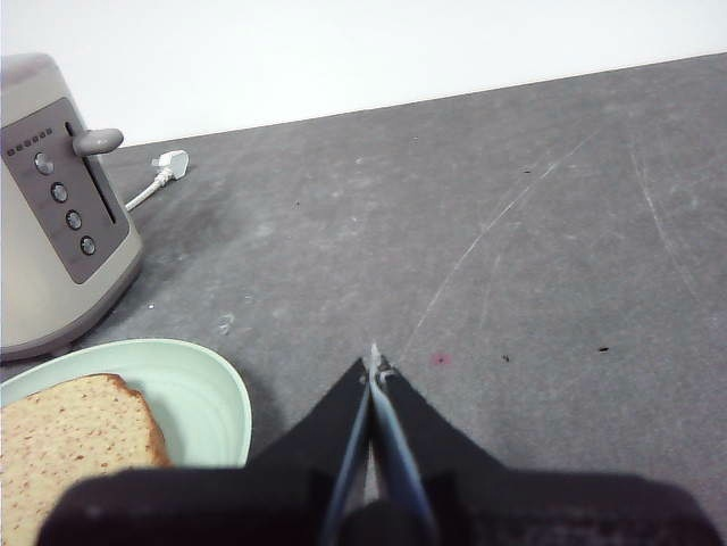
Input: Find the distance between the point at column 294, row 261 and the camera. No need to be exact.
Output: ~43 centimeters
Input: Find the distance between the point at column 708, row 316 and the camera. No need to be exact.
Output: ~30 centimeters
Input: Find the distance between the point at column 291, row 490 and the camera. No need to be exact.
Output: ~5 centimeters
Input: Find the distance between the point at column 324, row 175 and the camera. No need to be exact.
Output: ~58 centimeters
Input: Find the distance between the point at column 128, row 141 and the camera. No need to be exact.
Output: ~83 centimeters
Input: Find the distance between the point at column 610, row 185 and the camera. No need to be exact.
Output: ~44 centimeters
